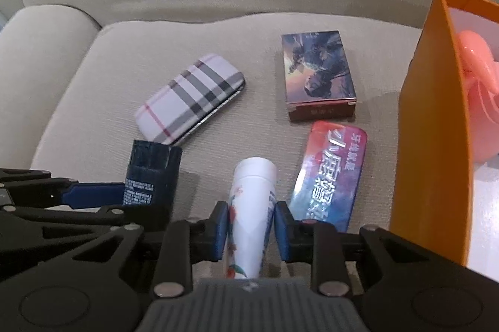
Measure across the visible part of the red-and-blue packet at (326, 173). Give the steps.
Real size ≈ 4.3 cm
Opposite edges: (301, 167), (359, 182)
Size in pixels = √((359 - 301)² + (182 - 167)²) = 60 px
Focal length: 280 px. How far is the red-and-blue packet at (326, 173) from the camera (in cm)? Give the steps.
Distance from the camera = focal length · real size / size in pixels = 280 · 4.3 / 60 = 20.1 cm
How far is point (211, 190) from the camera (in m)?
0.220
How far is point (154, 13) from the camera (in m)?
0.370
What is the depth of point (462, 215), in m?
0.081
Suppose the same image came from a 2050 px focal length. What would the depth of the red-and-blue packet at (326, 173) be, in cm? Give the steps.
Distance from the camera = focal length · real size / size in pixels = 2050 · 4.3 / 60 = 146.9 cm
